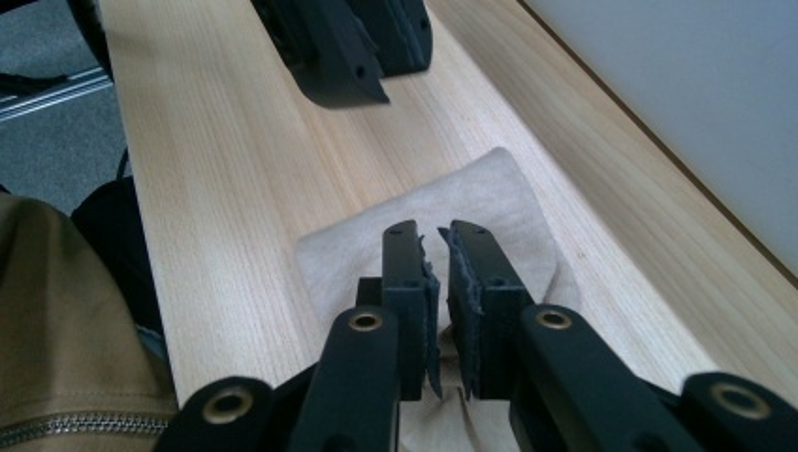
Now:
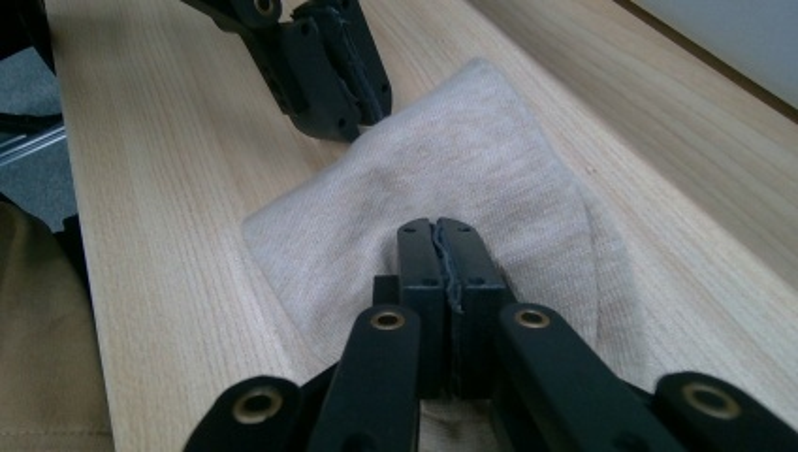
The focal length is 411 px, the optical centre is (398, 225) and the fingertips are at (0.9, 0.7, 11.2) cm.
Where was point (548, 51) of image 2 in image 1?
[556, 141]
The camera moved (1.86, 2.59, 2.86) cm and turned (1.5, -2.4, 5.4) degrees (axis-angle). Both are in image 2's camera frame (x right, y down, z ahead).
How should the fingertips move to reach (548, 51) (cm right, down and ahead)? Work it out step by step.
Same point in image 1: (556, 141)
Lens distortion: small
Without the rotation = (556, 141) rotated by (-1.5, 2.4, -5.4) degrees = (567, 135)
Parallax in y = 135 − 51 = 84 px
Pixels from centre = 135 − 225 = -90 px
Depth = (focal length × move down − pixels from centre × move ahead) / parallax = (411 × 2.59 − (-90) × 2.86) / 84 = (1064.49 − (-257.4)) / 84 = 1321.89 / 84 = 15.7 cm
Right of the camera = (x − centre x) × depth / focal length = (548 − 398) × 15.7 / 411 = 5.7 cm
Down from the camera = (y − centre y) × depth / focal length = (51 − 225) × 15.7 / 411 = -6.6 cm
From the fingertips = (right, down, depth) − fingertips = (5.7, -6.6, 15.7) − (0.9, 0.7, 11.2) = (4.8, -7.3, 4.5) cm
Between the fingers? no
